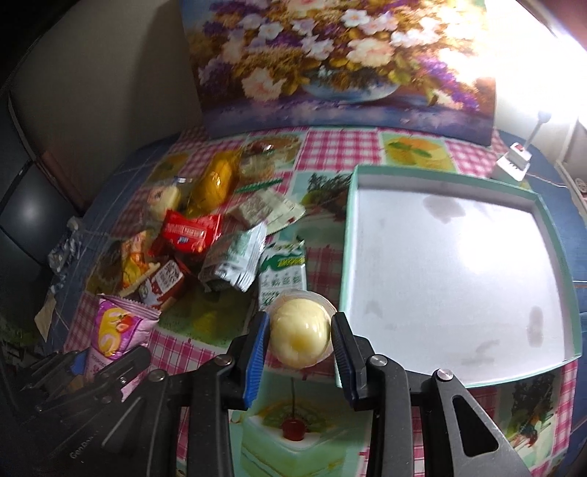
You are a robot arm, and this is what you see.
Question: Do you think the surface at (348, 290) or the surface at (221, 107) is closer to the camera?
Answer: the surface at (348, 290)

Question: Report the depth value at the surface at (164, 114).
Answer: 19.3 inches

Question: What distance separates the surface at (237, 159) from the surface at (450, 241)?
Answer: 11.9 inches

